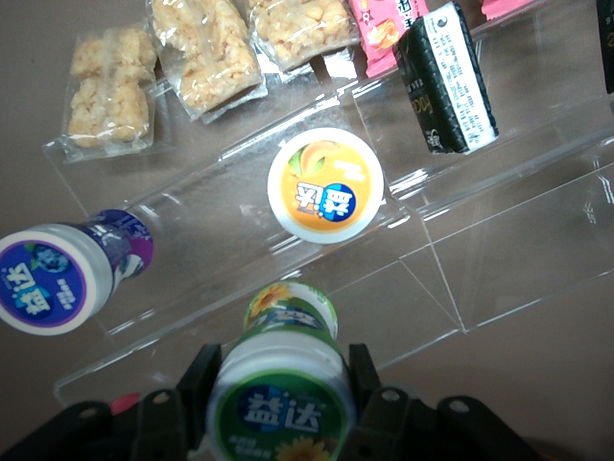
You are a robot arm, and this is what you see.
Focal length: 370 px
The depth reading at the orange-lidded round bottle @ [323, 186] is seven inches.
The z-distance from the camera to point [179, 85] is eleven inches.
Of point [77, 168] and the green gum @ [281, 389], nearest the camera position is the green gum @ [281, 389].
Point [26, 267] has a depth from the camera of seven inches.
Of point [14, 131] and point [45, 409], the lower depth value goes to point [14, 131].
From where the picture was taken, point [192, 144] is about thirteen inches away.
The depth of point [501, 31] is thirteen inches.
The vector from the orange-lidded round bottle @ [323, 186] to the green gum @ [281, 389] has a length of four inches.
